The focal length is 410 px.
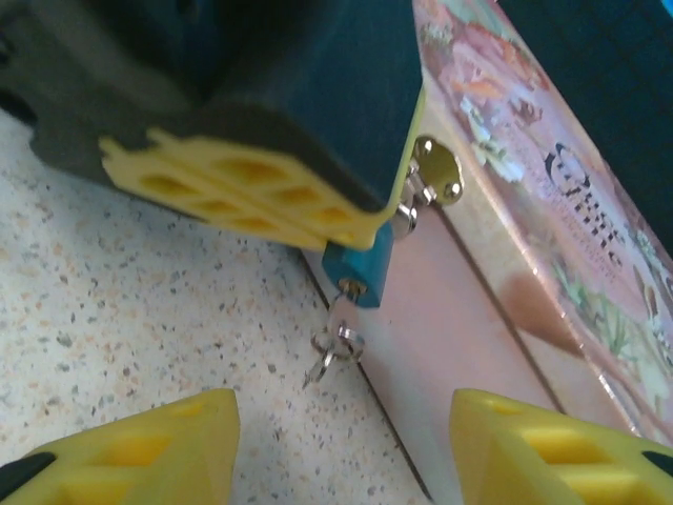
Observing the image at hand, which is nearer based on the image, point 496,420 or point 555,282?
point 496,420

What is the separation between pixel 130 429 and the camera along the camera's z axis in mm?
73

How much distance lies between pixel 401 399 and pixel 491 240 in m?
0.078

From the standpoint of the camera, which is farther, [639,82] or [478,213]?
[639,82]

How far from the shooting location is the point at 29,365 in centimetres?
11.9

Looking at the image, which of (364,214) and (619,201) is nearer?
(364,214)

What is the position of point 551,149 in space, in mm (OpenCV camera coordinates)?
(100, -50, 191)

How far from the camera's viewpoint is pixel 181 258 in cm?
16.0

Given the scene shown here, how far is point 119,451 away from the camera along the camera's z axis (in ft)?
0.237

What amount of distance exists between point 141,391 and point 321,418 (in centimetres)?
6.8

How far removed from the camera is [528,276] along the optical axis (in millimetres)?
124

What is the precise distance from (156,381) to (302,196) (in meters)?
0.100

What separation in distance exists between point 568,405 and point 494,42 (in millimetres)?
182

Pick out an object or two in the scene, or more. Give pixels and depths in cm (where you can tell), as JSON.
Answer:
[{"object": "key", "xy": [339, 335]}, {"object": "padlock", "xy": [358, 268], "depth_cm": 10.7}]

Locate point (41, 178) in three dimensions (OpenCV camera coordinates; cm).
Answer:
(-10.5, -2.8, 14.4)

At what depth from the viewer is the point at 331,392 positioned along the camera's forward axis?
0.563ft

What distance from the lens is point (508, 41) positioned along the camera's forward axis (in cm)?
23.8

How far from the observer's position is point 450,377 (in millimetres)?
148
